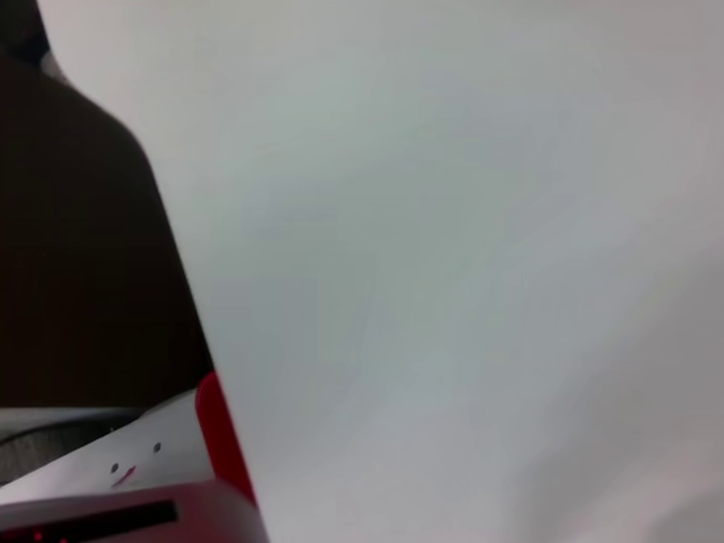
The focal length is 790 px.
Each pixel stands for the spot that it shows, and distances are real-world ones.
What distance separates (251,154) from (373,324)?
0.238ft

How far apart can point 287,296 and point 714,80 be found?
0.14 metres

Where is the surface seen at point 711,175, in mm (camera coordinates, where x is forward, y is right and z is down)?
(208, 90, -25)

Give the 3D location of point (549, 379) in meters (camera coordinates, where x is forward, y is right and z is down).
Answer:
(0.216, 0.051, 0.029)

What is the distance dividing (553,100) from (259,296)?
0.11m

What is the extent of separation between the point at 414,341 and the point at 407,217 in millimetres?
37

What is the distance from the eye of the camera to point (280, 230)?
0.837 feet

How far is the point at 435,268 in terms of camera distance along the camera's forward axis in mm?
233

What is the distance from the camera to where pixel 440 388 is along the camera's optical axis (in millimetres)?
227

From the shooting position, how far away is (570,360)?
215mm

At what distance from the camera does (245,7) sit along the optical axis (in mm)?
272

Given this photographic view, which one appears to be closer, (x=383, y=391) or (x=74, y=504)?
(x=383, y=391)

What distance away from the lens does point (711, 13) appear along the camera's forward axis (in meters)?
0.21

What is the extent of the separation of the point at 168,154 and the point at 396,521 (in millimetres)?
145

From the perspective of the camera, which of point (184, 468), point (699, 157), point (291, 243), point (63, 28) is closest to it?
point (699, 157)

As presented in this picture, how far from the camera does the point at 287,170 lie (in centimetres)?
25.7

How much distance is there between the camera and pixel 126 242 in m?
0.96

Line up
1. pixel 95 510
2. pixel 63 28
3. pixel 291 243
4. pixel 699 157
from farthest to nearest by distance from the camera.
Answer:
pixel 95 510, pixel 63 28, pixel 291 243, pixel 699 157

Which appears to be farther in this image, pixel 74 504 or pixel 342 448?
pixel 74 504

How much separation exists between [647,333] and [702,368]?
0.050 feet

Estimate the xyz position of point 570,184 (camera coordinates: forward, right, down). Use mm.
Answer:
(221, 58, -24)

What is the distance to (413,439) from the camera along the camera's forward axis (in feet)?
0.75
